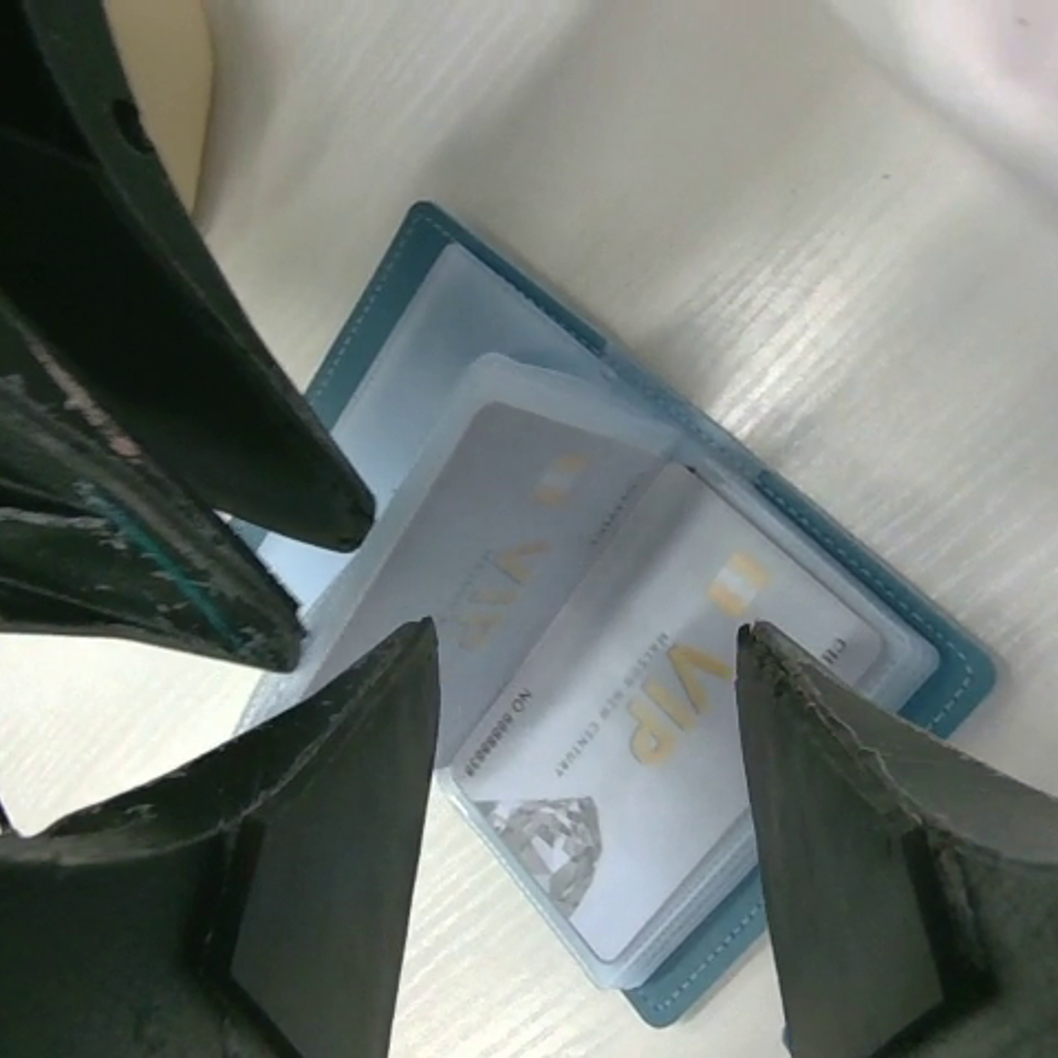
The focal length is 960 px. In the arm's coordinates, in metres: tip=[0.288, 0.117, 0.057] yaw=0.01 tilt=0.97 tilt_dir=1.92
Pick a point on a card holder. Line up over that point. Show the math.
Card holder: at (433, 373)
Spot straight below the gripper: (671, 620)
Offset right in the picture ~ -0.057 m
Offset up in the picture ~ 0.053 m
Picture right, in the arm's axes = (cos(yaw), sin(yaw)) = (cos(0.01), sin(0.01)) = (1.000, 0.010)
Picture up, in the arm's axes = (-sin(yaw), cos(yaw)) = (-0.010, 1.000)
Move = offset right * picture right + offset up * picture up = -0.057 * (1.000, 0.010) + 0.053 * (-0.010, 1.000) = (-0.058, 0.052) m
Goal = tip + move = (0.288, 0.117) + (-0.058, 0.052) = (0.230, 0.169) m
Length of the move = sqrt((-0.058)**2 + 0.052**2) = 0.078 m
Lined up to begin with (within 0.02 m)? 0.078 >= 0.02, so no
